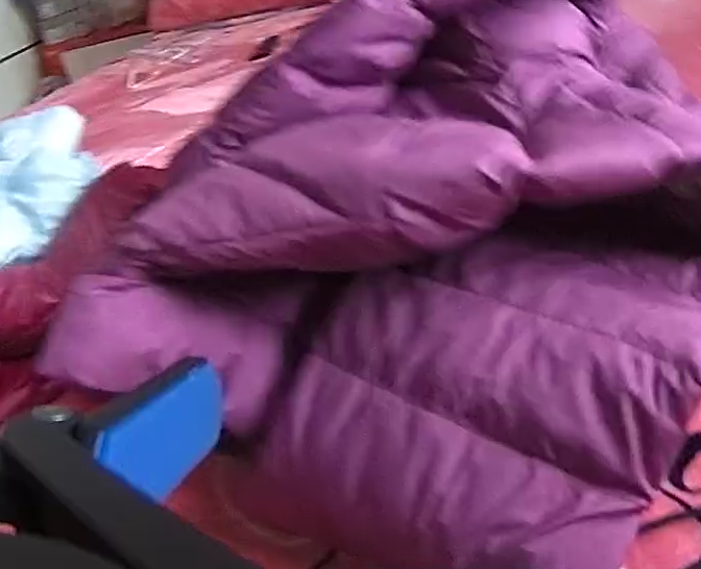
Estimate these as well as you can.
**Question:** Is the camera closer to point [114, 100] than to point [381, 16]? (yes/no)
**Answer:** No

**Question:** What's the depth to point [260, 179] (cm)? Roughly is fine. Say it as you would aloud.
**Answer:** Twenty-seven centimetres

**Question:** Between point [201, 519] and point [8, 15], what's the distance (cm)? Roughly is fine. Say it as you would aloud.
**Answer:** Two hundred forty-six centimetres

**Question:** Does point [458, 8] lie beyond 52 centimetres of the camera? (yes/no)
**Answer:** No

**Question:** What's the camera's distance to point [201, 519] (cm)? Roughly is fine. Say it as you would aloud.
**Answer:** Thirty-five centimetres

